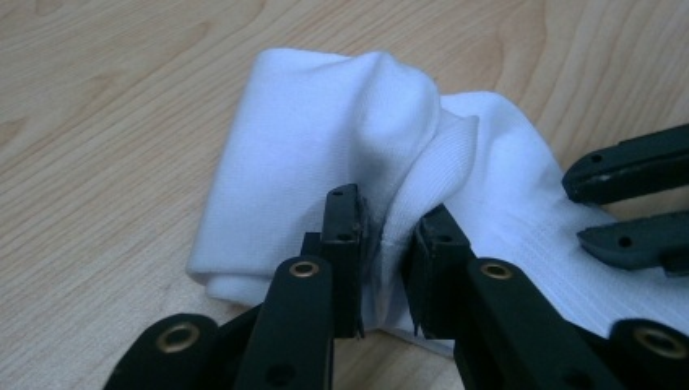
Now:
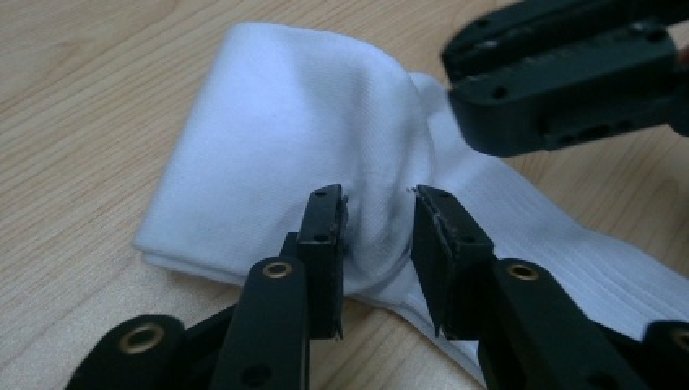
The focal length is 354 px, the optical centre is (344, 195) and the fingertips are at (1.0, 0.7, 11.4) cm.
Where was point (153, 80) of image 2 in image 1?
[184, 110]
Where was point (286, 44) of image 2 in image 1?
[312, 68]
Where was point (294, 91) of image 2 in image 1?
[320, 111]
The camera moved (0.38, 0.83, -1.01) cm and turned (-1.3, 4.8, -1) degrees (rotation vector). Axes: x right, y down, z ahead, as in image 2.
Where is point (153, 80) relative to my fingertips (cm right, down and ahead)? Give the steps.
In image 1: (184, 110)
Lens distortion: small, but the point shifts too little to triangulate reliably
Estimated depth ≈ 14.4 cm
Right of the camera = (x - centre x) · depth / focal length = (153 - 344) · 14.4 / 354 = -7.8 cm
Down from the camera = (y - centre y) · depth / focal length = (80 - 195) · 14.4 / 354 = -4.7 cm
From the fingertips = (right, down, depth) - fingertips = (-7.8, -4.7, 14.4) - (1.0, 0.7, 11.4) = (-8.8, -5.4, 3.0) cm
Between the fingers? no
